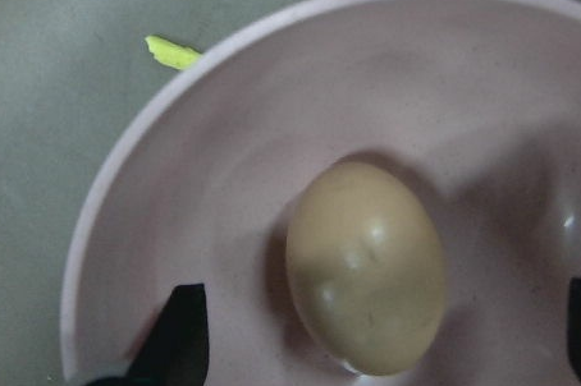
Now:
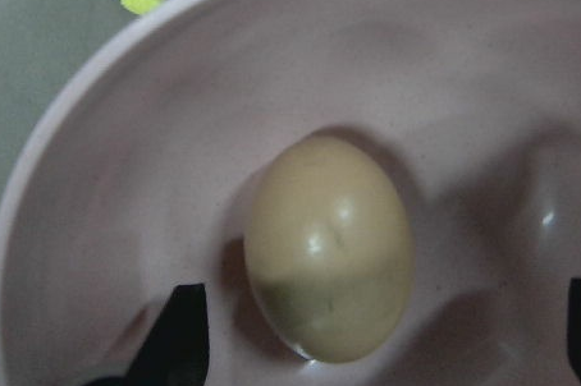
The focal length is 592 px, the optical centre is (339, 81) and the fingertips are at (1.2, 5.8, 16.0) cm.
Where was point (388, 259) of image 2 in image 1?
[421, 271]
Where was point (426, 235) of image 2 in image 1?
[457, 247]
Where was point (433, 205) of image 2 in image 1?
[460, 217]
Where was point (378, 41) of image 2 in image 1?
[392, 70]
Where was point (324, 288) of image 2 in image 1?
[363, 304]
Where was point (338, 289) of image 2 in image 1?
[376, 304]
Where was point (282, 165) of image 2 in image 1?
[314, 192]
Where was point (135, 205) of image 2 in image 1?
[184, 241]
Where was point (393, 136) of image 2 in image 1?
[416, 155]
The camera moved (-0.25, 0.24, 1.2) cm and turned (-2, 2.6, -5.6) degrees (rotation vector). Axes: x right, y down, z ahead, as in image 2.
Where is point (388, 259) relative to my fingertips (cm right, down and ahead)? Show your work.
Same point in image 1: (421, 271)
Lens distortion: small, but the shift is too small to rely on once the turn is undone
Depth by eye ≈ 14.5 cm
Right of the camera = (x − centre x) × depth / focal length = (388 − 339) × 14.5 / 592 = 1.2 cm
Down from the camera = (y − centre y) × depth / focal length = (259 − 81) × 14.5 / 592 = 4.4 cm
Offset = (right, down, depth) − fingertips = (1.2, 4.4, 14.5) − (1.2, 5.8, 16.0) = (0.0, -1.4, -1.5) cm
Between the fingers? maybe
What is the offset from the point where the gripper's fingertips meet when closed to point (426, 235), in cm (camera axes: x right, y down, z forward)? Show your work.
Same point in image 1: (457, 247)
Lens distortion: small
With the camera's turn undone = (457, 247) rotated by (2, -2.6, 5.6) degrees = (413, 233)
Disparity in x = 413 − 426 = -13 px
Pixels from centre = 413 − 339 = 74 px
Depth = (focal length × move right − pixels from centre × move ahead) / disparity = (592 × (-0.25) − 74 × 1.2) / (-13) = (-148 − 88.8) / (-13) = -236.8 / (-13) = 18.2 cm
Right of the camera = (x − centre x) × depth / focal length = (426 − 339) × 18.2 / 592 = 2.7 cm
Down from the camera = (y − centre y) × depth / focal length = (235 − 81) × 18.2 / 592 = 4.7 cm
Offset = (right, down, depth) − fingertips = (2.7, 4.7, 18.2) − (1.2, 5.8, 16.0) = (1.5, -1.1, 2.2) cm
Between the fingers? no
